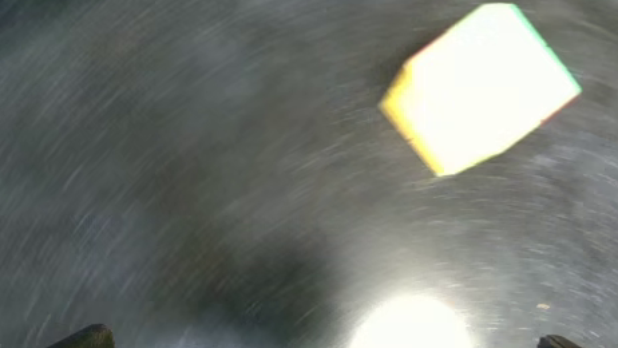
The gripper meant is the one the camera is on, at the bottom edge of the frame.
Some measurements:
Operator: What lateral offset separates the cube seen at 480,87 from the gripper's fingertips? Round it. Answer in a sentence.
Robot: Taken left-right from the claw, the cube seen at 480,87 is located 7 cm right.
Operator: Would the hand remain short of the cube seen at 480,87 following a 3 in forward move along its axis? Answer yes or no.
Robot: Yes
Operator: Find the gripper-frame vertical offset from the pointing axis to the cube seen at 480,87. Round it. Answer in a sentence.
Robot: For the arm to point straight at the cube seen at 480,87, its up/down shift in the gripper's own frame is 3 cm up.
